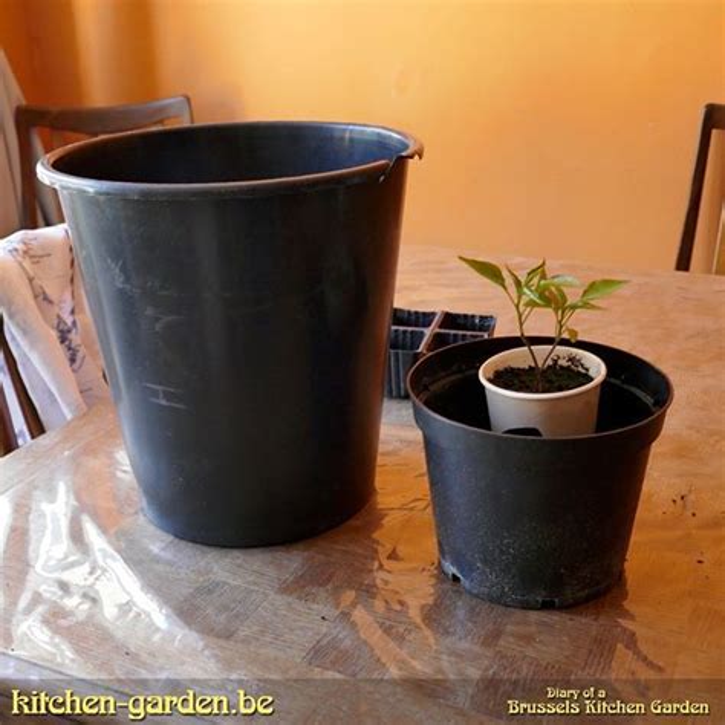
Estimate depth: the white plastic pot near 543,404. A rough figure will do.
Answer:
1010 millimeters or so.
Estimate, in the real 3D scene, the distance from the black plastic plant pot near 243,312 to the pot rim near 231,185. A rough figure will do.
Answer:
Around 98 millimeters, point to point.
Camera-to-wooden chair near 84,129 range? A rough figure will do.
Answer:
2352 millimeters from the camera.
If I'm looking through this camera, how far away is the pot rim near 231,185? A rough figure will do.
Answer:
The pot rim near 231,185 sits about 956 millimeters away.
